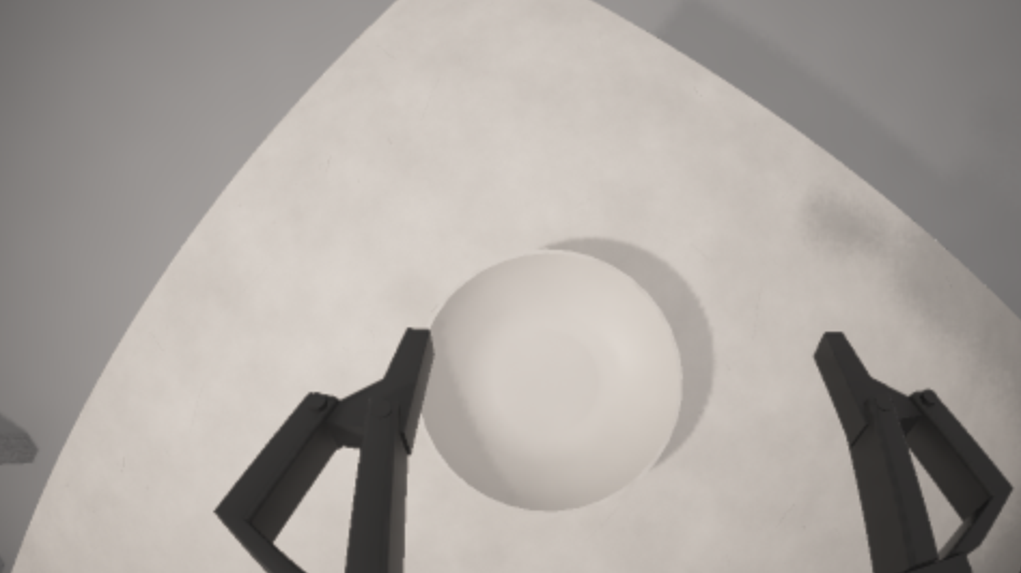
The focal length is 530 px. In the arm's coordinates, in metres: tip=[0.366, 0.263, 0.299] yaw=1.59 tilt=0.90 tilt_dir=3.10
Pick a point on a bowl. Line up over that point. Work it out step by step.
Bowl: pixel (550, 382)
Where the gripper would land if lowered straight down: (548, 373)
Error right in the image ≈ 0.002 m
Error up in the image ≈ -0.007 m
Image right, in the arm's axes = (cos(yaw), sin(yaw)) = (cos(1.59), sin(1.59)) = (-0.019, 1.000)
Image up, in the arm's axes = (-sin(yaw), cos(yaw)) = (-1.000, -0.019)
Move = error right × image right + error up × image up = 0.002 × (-0.019, 1.000) + (-0.007) × (-1.000, -0.019) = (0.007, 0.002) m
New position = tip + move = (0.366, 0.263) + (0.007, 0.002) = (0.373, 0.265) m
Distance to move = √(0.007² + 0.002²) = 0.007 m
Lined up to begin with (within 0.02 m)? 0.007 < 0.02, so yes
